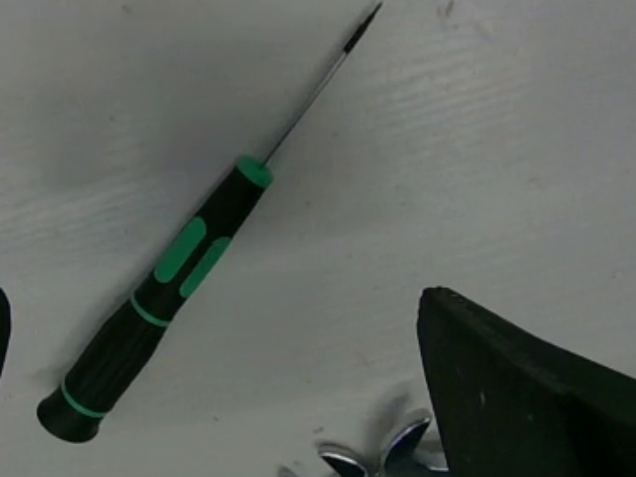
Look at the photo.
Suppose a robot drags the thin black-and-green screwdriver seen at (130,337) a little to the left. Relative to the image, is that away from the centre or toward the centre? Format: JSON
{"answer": "away from the centre"}
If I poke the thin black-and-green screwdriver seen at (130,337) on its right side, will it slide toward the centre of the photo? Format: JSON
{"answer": "no"}
